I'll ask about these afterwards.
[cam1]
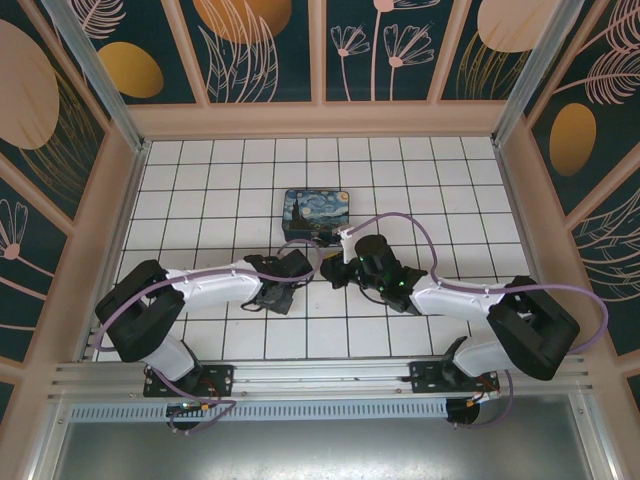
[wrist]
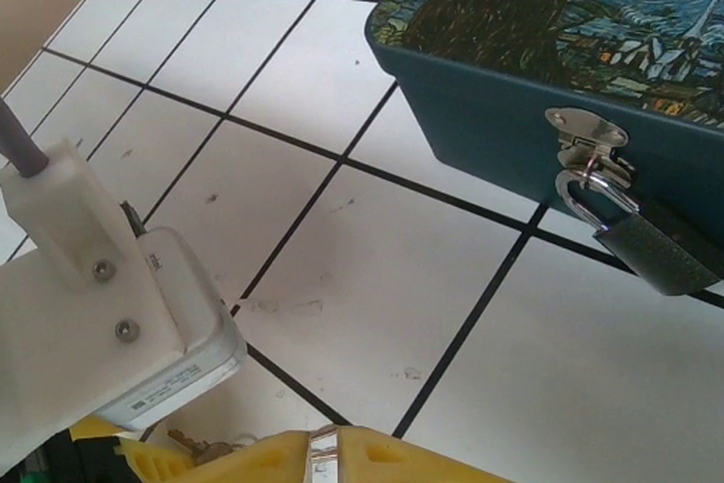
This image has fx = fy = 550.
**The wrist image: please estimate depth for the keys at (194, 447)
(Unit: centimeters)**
23.5

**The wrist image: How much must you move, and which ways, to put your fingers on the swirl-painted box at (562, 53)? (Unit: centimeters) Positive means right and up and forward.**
(6.5, 5.5, 8.8)

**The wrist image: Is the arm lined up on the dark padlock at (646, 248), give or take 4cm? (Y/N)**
N

